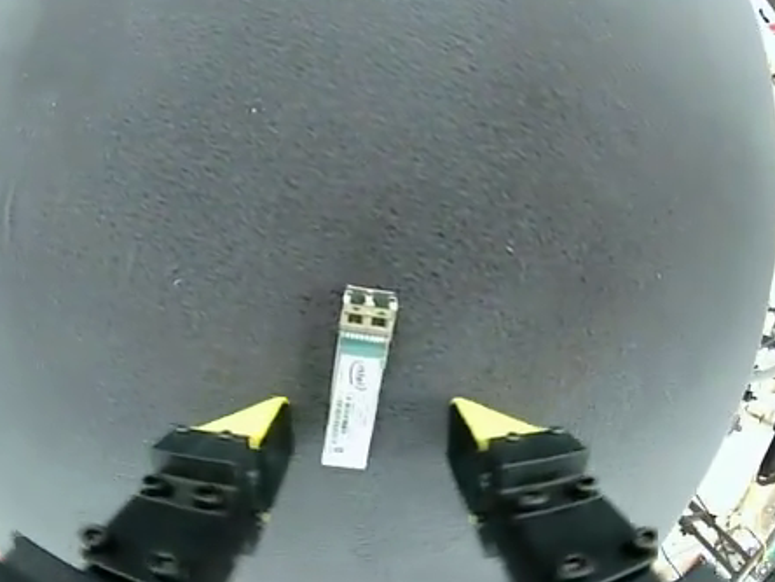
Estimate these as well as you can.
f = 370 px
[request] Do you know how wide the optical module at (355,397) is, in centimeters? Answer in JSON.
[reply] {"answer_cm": 1.3}
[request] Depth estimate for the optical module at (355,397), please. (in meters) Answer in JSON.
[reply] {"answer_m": 0.098}
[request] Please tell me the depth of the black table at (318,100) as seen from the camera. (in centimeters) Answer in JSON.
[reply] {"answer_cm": 9.7}
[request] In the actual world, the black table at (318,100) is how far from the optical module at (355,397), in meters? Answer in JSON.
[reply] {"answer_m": 0.085}
